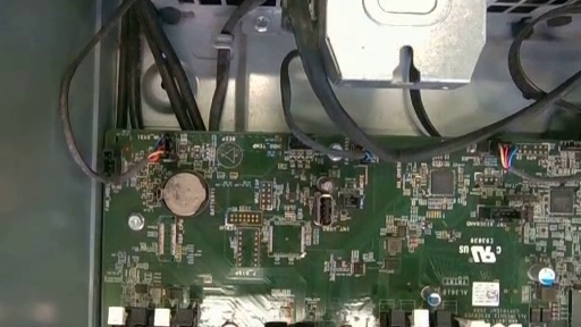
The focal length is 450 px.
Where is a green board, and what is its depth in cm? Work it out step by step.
Pixel: (411, 231)
Opposite edges: (102, 264), (570, 290)
Size in the image = sqrt((570 - 102)^2 + (290 - 264)^2) = 469 px
Physical size ≈ 22.5 cm
Depth = focal length * physical size / size in the image = 450 * 22.5 / 469 = 21.6 cm
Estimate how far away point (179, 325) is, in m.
0.200
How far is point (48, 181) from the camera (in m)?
0.167
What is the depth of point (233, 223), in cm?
21.5
